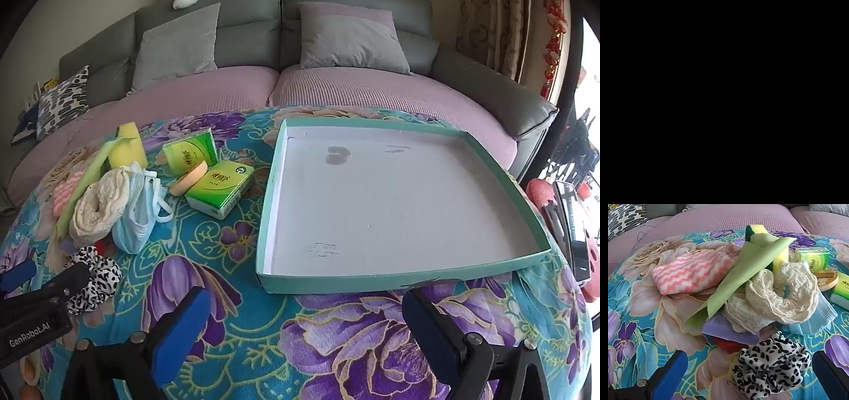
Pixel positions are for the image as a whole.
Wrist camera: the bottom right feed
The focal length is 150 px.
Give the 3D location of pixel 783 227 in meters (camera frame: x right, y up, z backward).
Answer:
(0.174, 0.250, -0.420)

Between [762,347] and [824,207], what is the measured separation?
0.822 metres

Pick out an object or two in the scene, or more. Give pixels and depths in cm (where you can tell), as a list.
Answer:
- cream lace scrunchie [780,298]
- floral blanket [617,336]
- yellow sponge [780,257]
- green cloth [747,269]: 14.9 cm
- black-and-white leopard scrunchie [770,368]: 11.0 cm
- round orange tin [827,280]: 17.9 cm

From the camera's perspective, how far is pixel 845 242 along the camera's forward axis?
12.41 inches

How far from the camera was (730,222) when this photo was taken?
18.08 inches

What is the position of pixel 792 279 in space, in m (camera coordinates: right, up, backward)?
(0.064, 0.024, -0.137)

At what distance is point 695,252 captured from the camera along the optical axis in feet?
1.077

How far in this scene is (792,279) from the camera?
13.7 cm

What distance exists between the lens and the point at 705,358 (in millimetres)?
163

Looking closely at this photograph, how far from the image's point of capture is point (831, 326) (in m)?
0.161

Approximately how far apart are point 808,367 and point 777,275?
104mm

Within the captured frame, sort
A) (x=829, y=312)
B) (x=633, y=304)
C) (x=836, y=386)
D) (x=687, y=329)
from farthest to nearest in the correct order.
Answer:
(x=633, y=304) > (x=687, y=329) > (x=829, y=312) > (x=836, y=386)

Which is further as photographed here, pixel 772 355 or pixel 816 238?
pixel 816 238

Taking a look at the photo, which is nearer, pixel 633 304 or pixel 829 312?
pixel 829 312

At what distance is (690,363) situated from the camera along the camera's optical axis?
6.33 inches

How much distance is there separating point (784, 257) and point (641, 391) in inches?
7.66

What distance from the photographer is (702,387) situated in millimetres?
139

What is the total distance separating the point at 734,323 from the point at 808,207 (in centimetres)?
88.4
